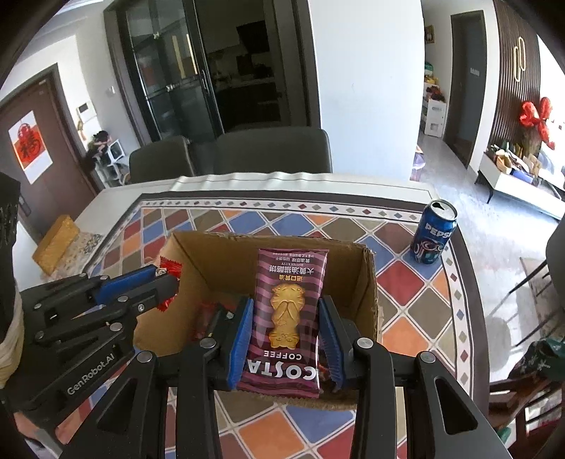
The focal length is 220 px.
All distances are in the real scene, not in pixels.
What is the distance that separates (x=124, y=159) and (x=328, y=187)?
2.02m

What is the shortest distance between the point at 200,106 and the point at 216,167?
107.2 centimetres

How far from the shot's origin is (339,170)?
1331 millimetres

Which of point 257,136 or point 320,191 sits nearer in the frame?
point 320,191

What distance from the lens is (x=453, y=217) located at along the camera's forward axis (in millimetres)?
261

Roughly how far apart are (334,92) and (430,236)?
105.1 centimetres

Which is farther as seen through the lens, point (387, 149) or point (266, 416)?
point (387, 149)

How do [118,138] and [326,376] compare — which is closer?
[326,376]

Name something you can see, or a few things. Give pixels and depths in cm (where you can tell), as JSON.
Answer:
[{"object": "blue Pepsi can", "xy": [433, 231], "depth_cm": 28.2}, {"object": "open cardboard box", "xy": [367, 282], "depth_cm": 18.8}, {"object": "yellow-brown block", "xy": [55, 244]}, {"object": "purple Costa Coffee biscuit packet", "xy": [288, 300], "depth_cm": 11.9}]

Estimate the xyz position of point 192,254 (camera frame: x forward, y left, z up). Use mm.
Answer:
(274, 124, -16)

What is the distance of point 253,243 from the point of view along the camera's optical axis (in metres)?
0.23

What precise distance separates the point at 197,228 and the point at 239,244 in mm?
293

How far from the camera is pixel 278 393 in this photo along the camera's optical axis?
9.1 cm

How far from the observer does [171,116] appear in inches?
54.17

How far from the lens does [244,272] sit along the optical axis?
27.9 centimetres

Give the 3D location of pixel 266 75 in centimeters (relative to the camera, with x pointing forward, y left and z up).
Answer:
(256.4, 28.6, 252.8)

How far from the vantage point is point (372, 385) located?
0.06m

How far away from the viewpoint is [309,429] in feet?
0.66
